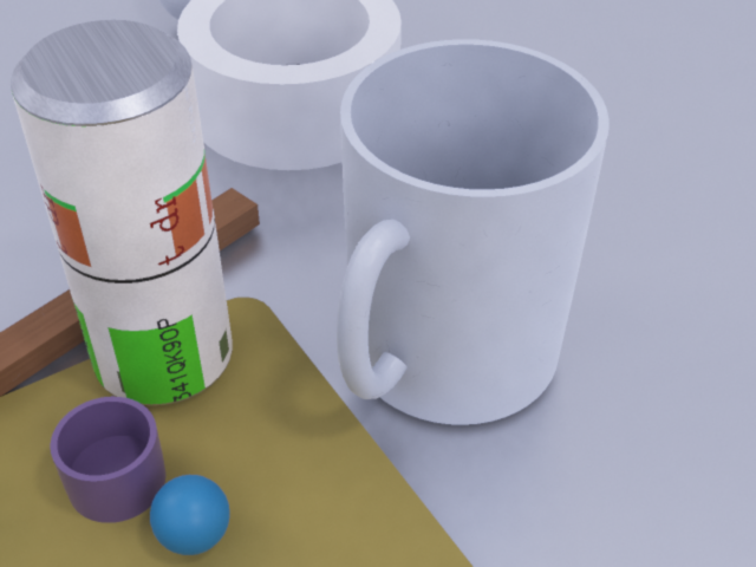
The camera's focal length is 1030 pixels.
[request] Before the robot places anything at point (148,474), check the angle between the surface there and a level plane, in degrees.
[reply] 89°
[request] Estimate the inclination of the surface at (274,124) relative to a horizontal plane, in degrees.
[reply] 90°
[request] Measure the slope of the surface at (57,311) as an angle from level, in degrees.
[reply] 0°
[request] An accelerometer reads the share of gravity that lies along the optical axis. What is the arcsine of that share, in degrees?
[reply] 45°
